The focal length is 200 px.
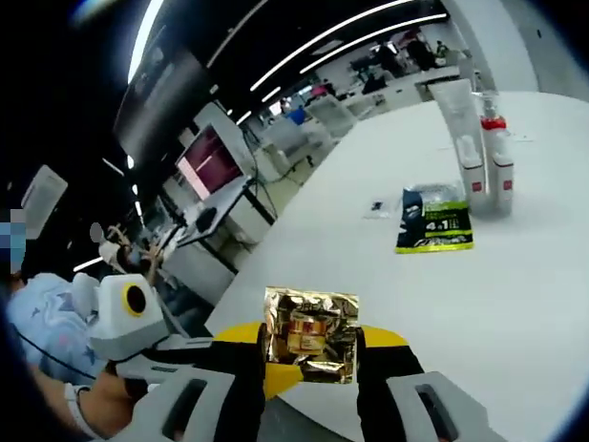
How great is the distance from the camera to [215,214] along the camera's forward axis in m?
0.57

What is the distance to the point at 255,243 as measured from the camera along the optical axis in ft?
6.85

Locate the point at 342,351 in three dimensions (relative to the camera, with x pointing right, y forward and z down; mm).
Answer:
(28, 101, 78)

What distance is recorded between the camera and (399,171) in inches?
16.20

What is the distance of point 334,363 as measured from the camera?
98 millimetres

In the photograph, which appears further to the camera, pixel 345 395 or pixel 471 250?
pixel 471 250

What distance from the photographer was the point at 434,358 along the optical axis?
128 millimetres

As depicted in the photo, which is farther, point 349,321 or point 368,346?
point 349,321

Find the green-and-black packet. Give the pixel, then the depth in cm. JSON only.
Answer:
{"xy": [435, 229], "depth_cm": 23.9}

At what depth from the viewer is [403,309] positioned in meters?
0.19

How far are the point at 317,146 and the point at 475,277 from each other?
2.68 m

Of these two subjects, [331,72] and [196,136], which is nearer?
[196,136]

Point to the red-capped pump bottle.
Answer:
(498, 152)

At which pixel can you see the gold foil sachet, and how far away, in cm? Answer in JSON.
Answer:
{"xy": [311, 335], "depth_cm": 10.7}

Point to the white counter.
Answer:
(525, 309)

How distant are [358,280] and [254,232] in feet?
6.25

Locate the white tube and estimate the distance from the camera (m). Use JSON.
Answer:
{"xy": [466, 137], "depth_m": 0.167}

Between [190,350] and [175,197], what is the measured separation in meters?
4.74

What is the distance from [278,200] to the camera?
2.94m

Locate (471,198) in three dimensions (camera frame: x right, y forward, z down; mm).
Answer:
(240, 198, -37)

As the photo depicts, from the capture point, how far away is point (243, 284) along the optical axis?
1.466 feet

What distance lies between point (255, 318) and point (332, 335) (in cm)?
26.9
